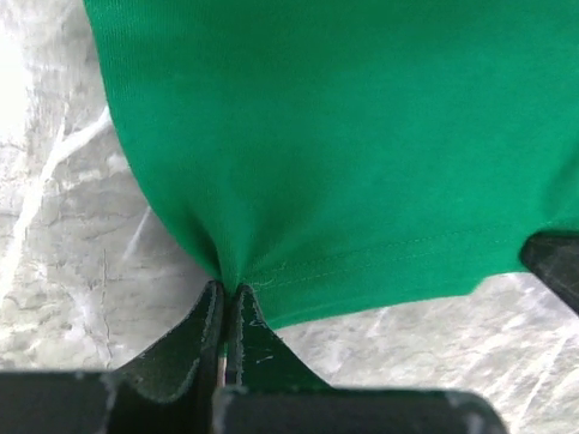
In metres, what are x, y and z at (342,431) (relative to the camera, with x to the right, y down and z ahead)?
(0.004, 0.014, 0.031)

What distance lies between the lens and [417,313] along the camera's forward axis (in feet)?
0.65

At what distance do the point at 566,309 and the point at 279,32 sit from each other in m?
0.20

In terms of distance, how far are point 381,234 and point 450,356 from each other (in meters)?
0.09

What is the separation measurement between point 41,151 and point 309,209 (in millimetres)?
80

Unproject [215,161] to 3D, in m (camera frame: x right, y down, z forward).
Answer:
(-0.021, -0.016, 0.133)

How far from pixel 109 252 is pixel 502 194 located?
0.14m

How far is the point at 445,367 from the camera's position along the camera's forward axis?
8.80 inches

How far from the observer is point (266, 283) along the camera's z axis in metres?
0.16

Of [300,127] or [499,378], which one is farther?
[499,378]

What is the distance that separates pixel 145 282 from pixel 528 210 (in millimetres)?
142

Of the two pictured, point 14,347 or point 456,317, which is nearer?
point 14,347

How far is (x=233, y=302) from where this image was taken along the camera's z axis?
0.407 feet

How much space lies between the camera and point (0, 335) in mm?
137

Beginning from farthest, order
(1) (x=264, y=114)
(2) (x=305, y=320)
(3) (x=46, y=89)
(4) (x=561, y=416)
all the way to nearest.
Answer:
1. (4) (x=561, y=416)
2. (2) (x=305, y=320)
3. (1) (x=264, y=114)
4. (3) (x=46, y=89)

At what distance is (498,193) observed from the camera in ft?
0.58

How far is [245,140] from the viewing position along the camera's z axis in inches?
5.29

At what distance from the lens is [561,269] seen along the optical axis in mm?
174

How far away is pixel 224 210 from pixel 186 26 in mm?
52

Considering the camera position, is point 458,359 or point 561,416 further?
point 561,416

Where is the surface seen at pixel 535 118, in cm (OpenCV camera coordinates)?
(8.2, -3.3, 16.5)

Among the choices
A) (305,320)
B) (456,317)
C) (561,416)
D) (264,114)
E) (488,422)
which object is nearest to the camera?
(488,422)

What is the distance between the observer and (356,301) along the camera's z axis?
178 mm
